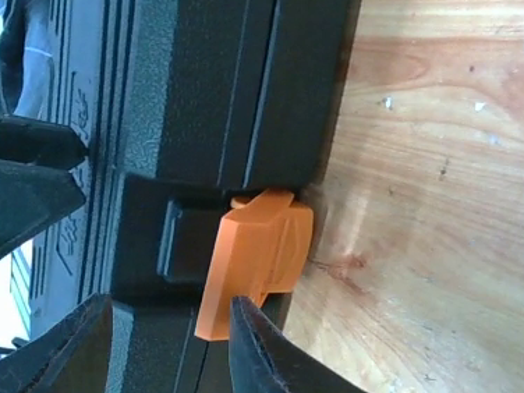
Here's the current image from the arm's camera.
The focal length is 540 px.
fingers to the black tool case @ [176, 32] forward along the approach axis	5.0 centimetres
